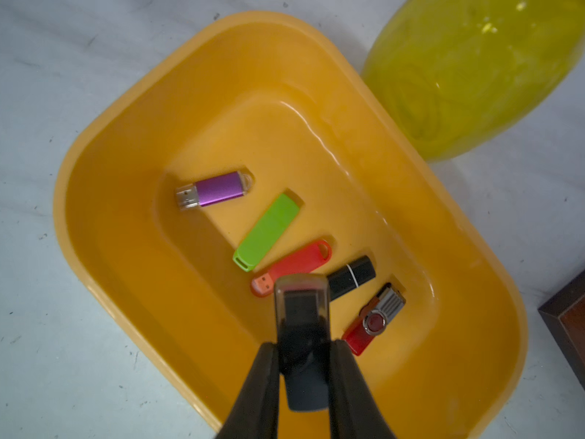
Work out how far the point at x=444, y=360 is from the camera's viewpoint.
16.9 centimeters
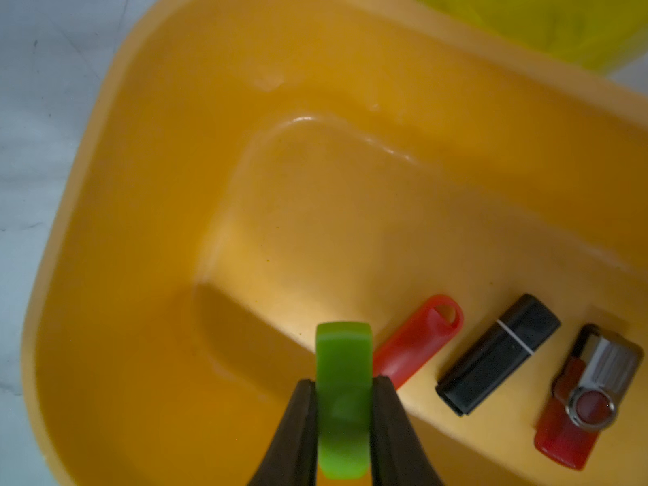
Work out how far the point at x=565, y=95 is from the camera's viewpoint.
6.1 centimeters
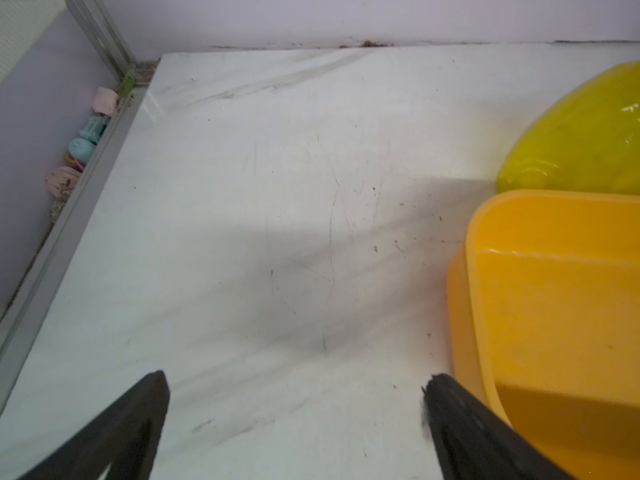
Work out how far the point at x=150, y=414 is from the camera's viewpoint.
8.1 centimeters
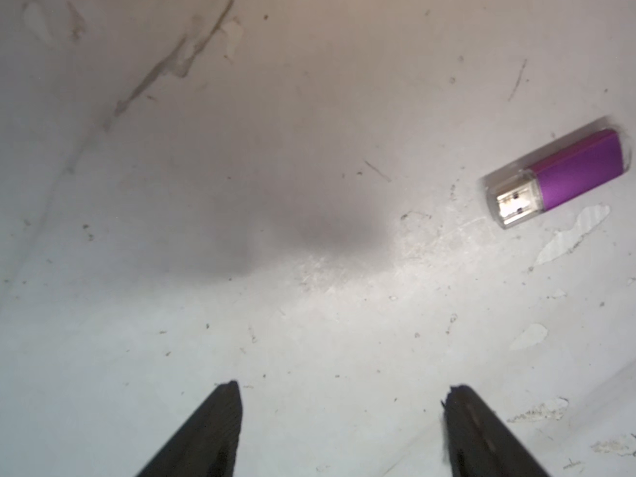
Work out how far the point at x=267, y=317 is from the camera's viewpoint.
13.8 centimeters
